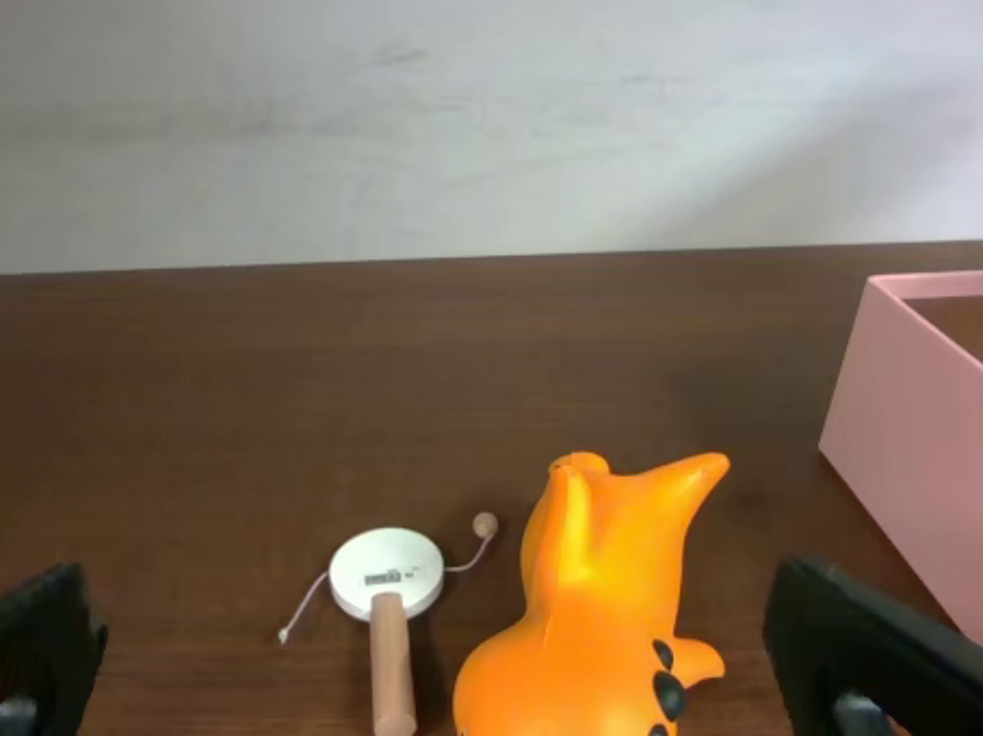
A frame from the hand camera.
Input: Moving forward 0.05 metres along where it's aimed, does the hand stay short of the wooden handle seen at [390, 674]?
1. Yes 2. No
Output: 1.
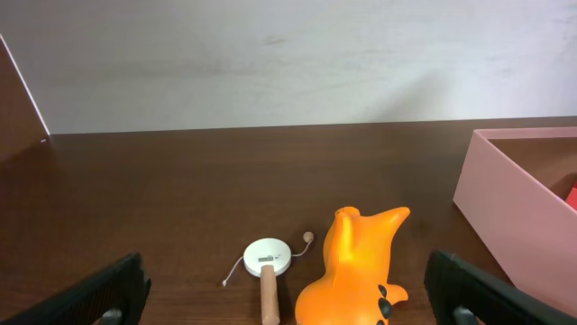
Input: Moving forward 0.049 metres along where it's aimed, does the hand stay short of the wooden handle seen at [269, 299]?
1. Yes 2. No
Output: 1.
